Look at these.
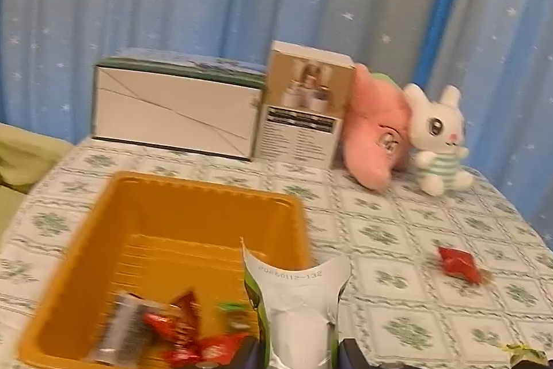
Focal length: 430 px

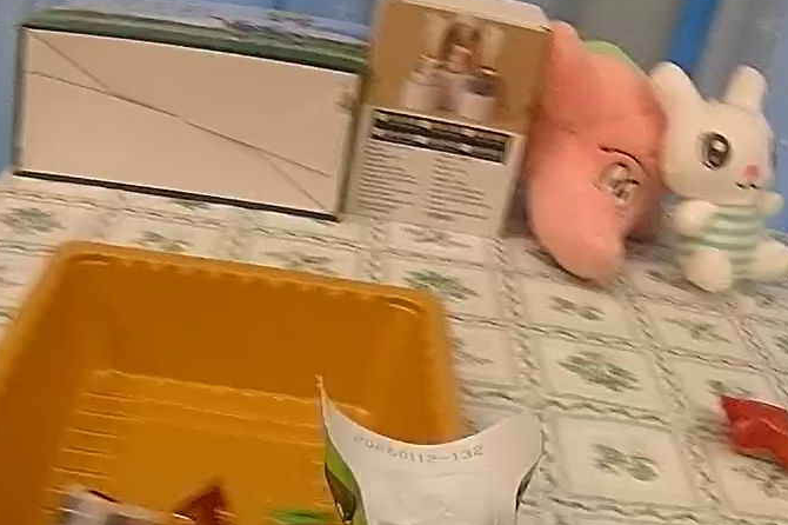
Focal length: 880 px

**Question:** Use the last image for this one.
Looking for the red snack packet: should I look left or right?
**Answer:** Right

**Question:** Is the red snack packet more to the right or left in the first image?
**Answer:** Right

